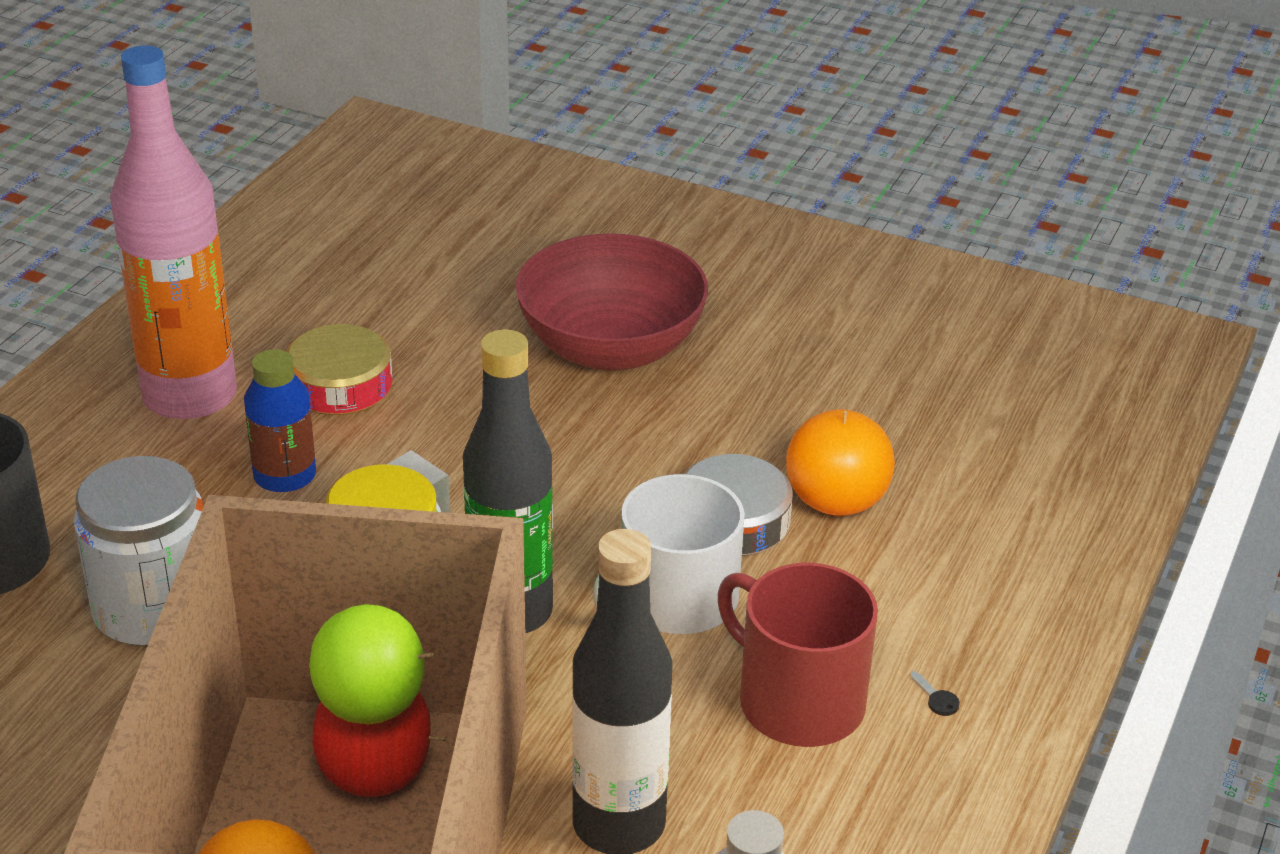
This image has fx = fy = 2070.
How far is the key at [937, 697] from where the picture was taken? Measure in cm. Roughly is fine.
141 cm

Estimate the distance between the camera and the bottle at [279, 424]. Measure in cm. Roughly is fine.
153 cm

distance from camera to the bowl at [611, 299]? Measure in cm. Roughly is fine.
177 cm

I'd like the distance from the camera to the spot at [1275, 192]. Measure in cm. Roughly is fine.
336 cm

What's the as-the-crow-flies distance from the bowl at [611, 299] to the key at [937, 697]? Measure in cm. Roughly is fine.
52 cm

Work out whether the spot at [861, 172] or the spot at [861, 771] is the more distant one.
the spot at [861, 172]

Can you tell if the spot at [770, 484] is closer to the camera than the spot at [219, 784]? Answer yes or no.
no

